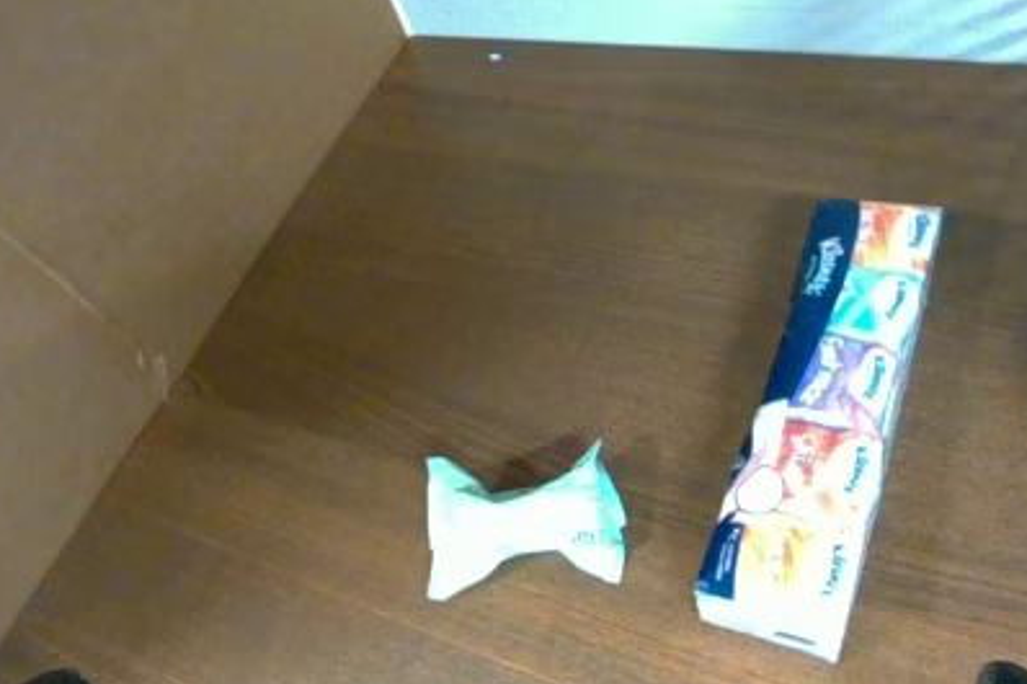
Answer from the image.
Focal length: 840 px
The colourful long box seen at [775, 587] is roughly 6.7 cm across.
